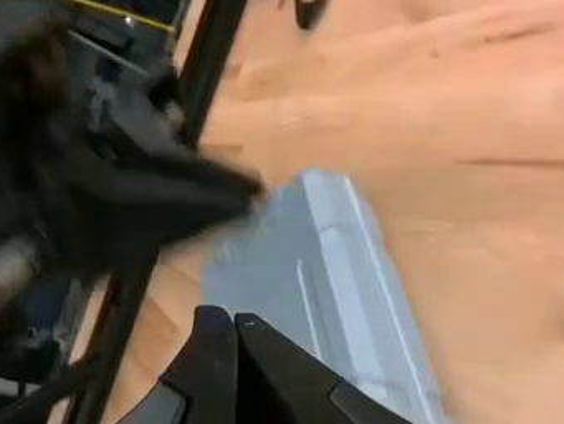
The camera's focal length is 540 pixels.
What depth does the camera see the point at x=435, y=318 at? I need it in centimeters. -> About 27.6cm
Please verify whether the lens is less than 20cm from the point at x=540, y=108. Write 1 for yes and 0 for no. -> 0
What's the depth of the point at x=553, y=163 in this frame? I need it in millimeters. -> About 257mm
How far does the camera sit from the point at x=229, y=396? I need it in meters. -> About 0.069m
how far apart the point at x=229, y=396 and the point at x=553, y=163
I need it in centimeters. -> About 22.8cm
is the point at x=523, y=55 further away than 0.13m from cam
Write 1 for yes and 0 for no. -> 1
